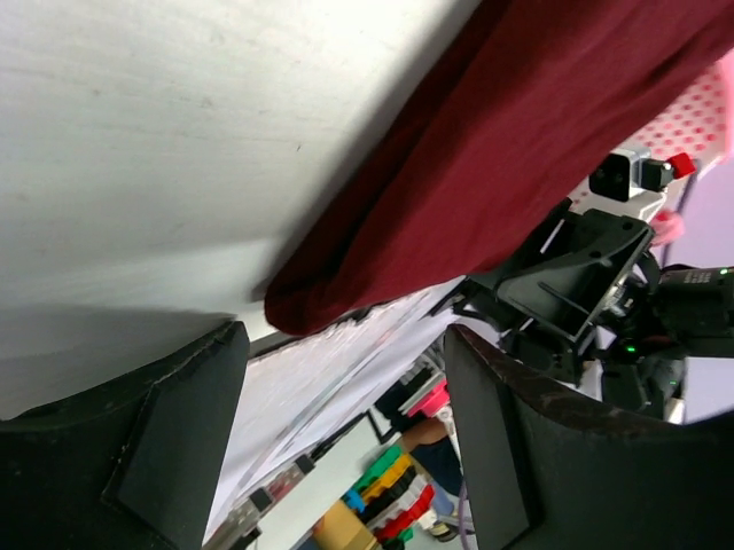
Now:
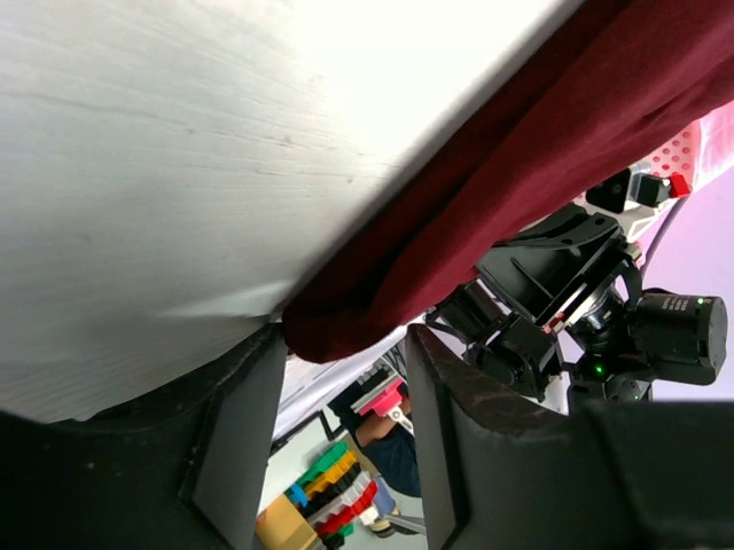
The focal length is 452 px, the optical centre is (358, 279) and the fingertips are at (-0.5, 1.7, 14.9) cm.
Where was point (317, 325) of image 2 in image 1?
[294, 300]
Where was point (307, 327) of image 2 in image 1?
[286, 303]
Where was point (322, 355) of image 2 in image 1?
[303, 326]
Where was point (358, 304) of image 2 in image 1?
[330, 272]
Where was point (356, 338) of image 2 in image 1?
[329, 303]
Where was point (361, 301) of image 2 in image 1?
[333, 268]
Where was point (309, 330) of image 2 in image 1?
[288, 306]
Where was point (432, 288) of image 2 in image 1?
[402, 245]
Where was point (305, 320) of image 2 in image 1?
[284, 298]
